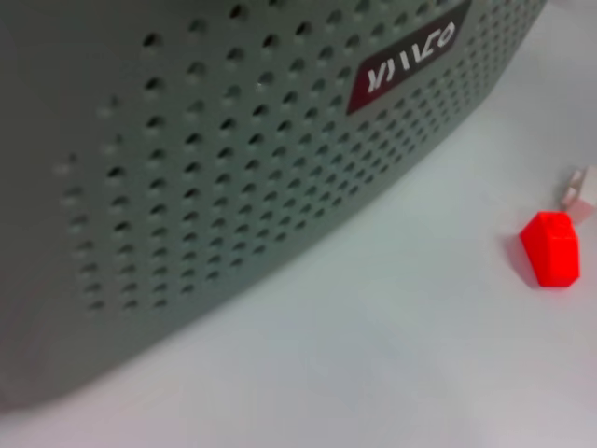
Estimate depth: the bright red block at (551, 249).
27.0 cm
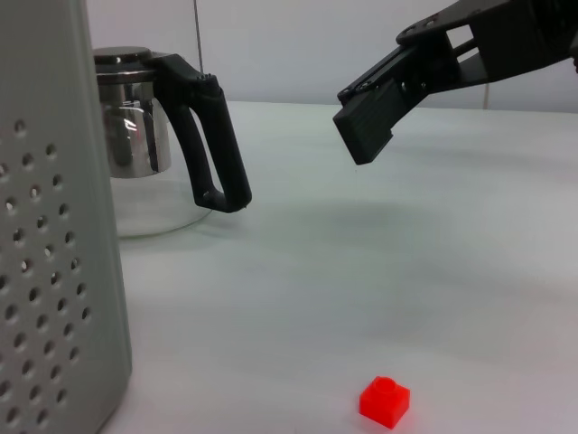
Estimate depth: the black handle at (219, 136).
35.6 cm
